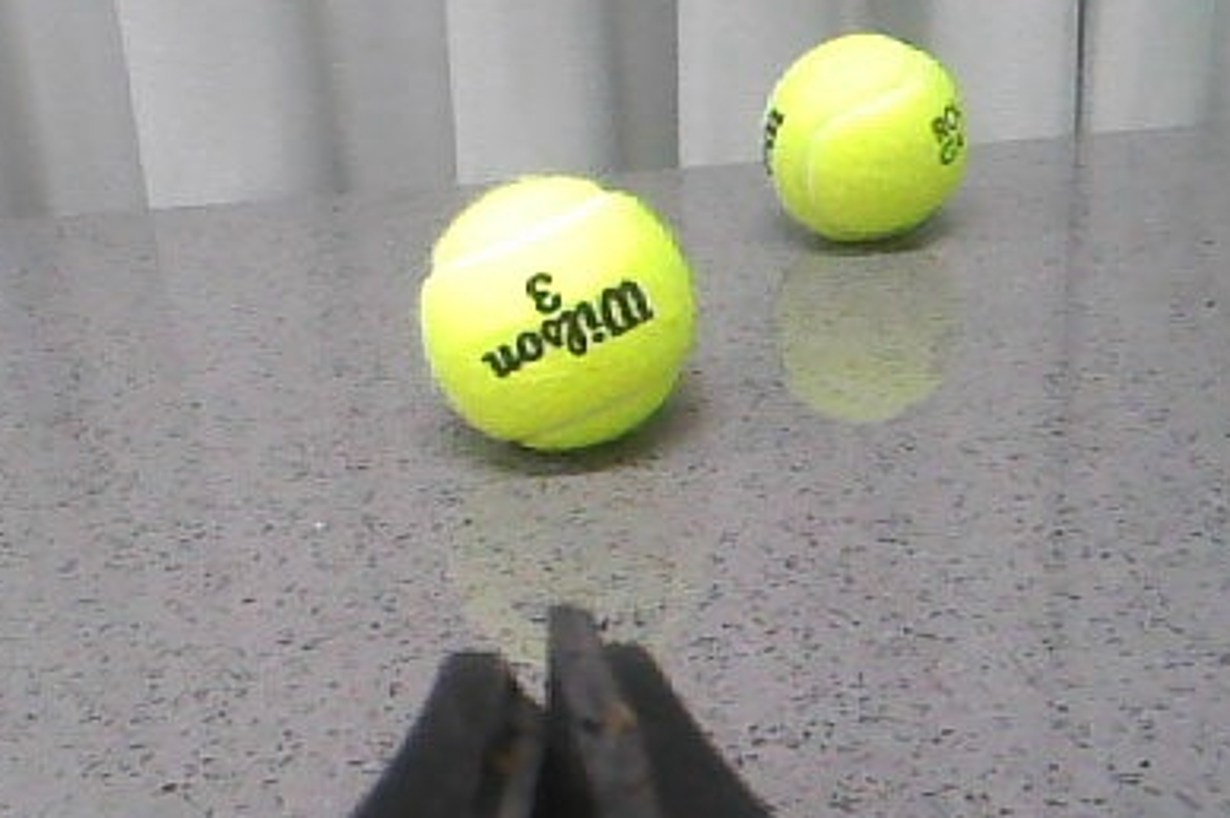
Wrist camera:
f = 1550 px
Quick one: is the ball under 1.2 inches wide? Answer: No
Camera distance of the ball? Answer in inches. Answer: 14.6 inches
